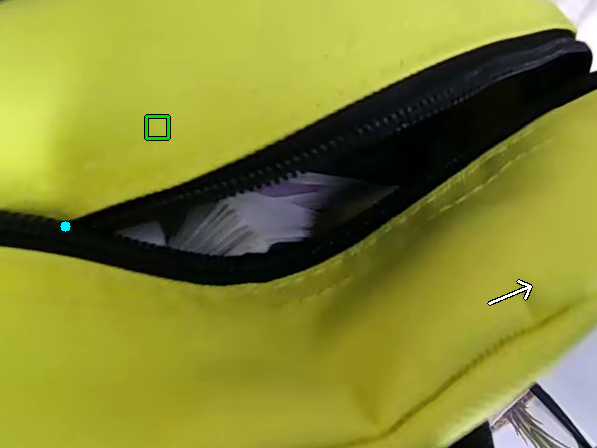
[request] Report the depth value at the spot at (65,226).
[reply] About 0.082 meters
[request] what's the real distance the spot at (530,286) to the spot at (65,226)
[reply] About 0.076 meters
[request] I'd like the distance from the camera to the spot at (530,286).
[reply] About 0.084 meters
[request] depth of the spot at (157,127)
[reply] About 0.083 meters
